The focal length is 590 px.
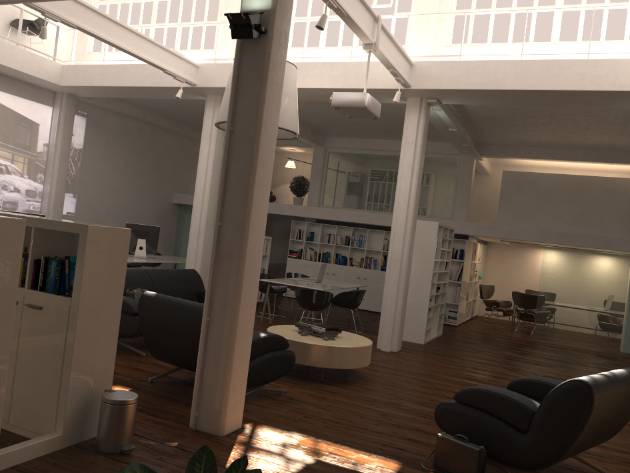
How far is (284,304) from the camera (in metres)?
17.1

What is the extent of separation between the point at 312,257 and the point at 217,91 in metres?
7.20

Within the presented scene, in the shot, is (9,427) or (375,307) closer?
(9,427)

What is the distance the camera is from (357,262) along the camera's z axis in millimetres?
18310

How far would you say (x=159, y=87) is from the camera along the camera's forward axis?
522 inches

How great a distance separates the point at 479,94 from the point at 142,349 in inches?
290

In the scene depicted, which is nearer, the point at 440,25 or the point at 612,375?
the point at 612,375

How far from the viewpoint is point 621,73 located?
9.60 meters

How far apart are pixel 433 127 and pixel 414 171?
4621 millimetres

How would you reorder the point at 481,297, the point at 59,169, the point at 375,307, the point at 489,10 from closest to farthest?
the point at 489,10 < the point at 59,169 < the point at 375,307 < the point at 481,297

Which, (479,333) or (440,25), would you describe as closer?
(440,25)

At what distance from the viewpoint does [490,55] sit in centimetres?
1049

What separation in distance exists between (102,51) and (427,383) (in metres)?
12.0

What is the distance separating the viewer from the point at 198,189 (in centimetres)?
1349

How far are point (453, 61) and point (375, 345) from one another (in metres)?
5.68

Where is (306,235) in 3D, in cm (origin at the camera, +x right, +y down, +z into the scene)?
(-28, -2, 1898)

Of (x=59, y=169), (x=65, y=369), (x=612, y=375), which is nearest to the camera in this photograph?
(x=65, y=369)

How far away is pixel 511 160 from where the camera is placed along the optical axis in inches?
768

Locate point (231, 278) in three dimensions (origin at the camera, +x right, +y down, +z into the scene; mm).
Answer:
(-817, 411, 5780)

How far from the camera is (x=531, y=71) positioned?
10.1 m

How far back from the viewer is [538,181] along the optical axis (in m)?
17.2

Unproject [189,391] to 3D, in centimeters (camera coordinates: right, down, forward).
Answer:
(-153, 188, 716)

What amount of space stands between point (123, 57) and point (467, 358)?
36.4 ft
